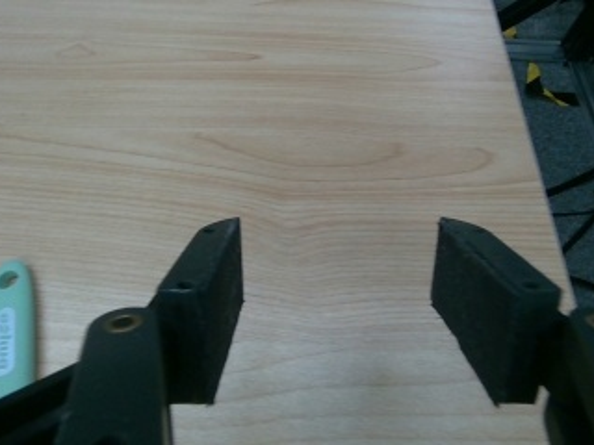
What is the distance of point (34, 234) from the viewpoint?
0.172 metres

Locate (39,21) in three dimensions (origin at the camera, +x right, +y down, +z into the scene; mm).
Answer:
(-152, -119, 239)

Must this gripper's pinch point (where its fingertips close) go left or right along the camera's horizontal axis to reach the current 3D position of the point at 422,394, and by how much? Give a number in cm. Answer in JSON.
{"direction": "right", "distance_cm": 3.3}

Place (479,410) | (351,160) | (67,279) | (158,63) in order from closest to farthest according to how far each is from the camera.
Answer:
(479,410)
(67,279)
(351,160)
(158,63)

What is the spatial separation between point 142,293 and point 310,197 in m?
0.080

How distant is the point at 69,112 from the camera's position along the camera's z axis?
0.205m

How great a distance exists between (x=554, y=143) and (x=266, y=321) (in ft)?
3.204

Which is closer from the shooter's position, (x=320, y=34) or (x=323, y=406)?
(x=323, y=406)

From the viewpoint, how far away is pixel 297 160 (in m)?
0.188

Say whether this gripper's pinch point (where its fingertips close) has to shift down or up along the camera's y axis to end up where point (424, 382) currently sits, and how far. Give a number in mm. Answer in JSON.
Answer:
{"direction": "down", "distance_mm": 50}

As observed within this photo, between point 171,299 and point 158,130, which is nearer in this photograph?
point 171,299

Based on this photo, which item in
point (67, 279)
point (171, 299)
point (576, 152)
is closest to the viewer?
point (171, 299)

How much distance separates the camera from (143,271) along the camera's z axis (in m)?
0.163

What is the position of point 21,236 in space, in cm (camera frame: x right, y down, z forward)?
(-11.6, 0.6, 17.2)

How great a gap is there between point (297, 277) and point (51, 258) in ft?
0.333

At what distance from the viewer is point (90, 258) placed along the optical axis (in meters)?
0.166

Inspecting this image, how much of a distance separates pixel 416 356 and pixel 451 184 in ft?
0.261

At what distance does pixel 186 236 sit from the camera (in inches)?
6.70

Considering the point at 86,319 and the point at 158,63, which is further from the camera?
the point at 158,63

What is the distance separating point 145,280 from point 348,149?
107 millimetres

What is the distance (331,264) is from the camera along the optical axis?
0.163m

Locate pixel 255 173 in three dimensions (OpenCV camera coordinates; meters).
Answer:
(-0.019, -0.022, 0.185)

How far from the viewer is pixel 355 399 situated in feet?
0.457

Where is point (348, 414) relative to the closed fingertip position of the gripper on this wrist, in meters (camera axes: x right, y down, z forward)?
(0.006, 0.059, 0.025)

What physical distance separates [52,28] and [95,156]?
105 mm

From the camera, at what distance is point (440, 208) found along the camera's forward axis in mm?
175

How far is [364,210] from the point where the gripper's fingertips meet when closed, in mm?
67
